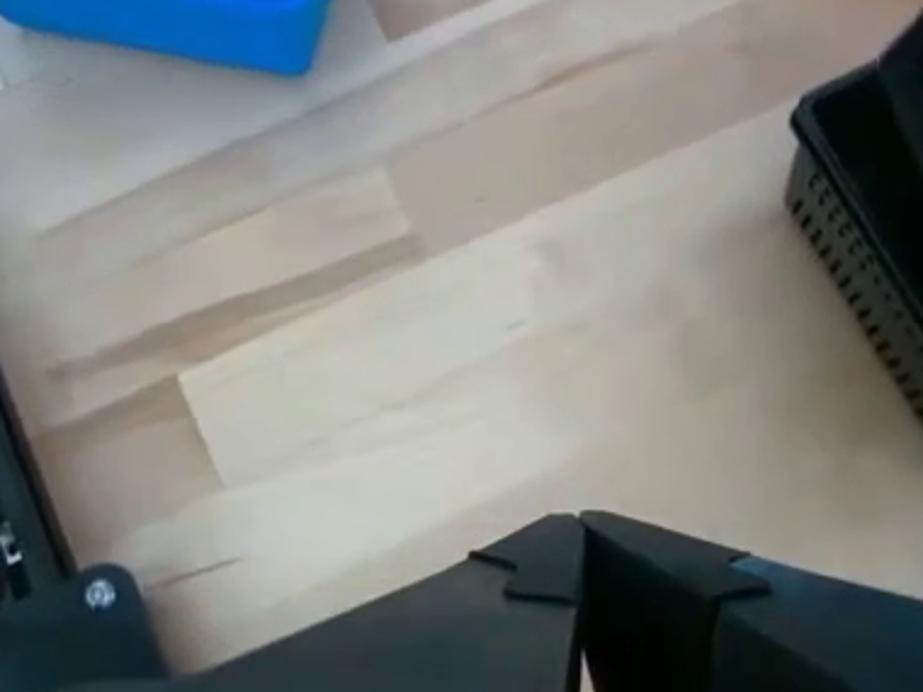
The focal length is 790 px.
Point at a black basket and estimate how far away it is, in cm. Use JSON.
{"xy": [858, 195], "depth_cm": 26.4}
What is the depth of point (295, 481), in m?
0.29
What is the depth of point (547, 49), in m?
0.34
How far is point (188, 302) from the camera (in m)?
0.30
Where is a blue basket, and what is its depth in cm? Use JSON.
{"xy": [241, 20], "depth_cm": 28.8}
